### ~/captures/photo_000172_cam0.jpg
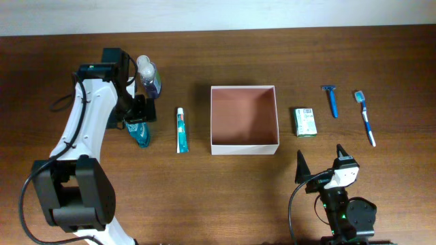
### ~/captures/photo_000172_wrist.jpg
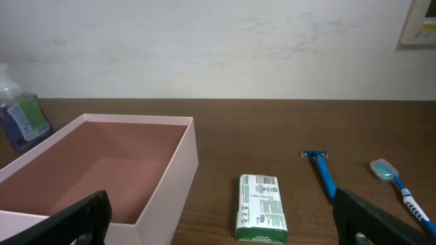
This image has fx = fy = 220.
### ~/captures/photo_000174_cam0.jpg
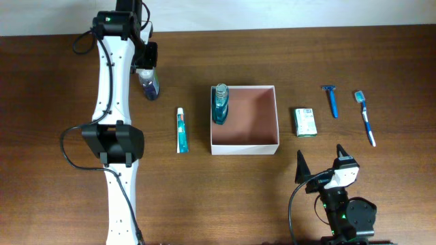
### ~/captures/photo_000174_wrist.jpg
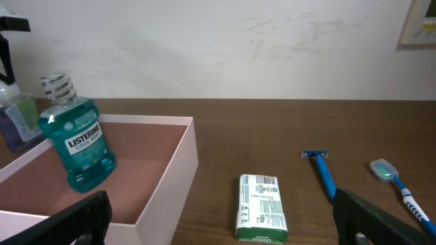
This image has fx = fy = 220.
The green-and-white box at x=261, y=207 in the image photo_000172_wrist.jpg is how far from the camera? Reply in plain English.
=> Somewhere near 26.4 centimetres.
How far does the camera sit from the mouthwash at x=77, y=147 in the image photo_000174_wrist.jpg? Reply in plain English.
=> I'd estimate 30.0 centimetres.
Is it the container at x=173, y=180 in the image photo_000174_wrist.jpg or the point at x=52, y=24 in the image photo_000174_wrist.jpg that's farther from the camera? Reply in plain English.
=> The point at x=52, y=24 in the image photo_000174_wrist.jpg is the more distant one.
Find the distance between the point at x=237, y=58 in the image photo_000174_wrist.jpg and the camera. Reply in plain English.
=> Maybe 57.6 centimetres.
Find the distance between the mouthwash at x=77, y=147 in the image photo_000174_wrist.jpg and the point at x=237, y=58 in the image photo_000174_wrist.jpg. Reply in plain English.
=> It comes to 42.0 centimetres.
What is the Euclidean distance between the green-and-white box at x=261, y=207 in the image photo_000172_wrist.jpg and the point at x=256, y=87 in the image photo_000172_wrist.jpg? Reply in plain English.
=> approx 40.1 centimetres
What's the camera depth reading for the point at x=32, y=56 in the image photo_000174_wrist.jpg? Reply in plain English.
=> Maybe 64.7 centimetres.
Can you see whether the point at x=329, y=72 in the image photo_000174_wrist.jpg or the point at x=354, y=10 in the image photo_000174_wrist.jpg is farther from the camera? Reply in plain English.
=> The point at x=329, y=72 in the image photo_000174_wrist.jpg is deeper.
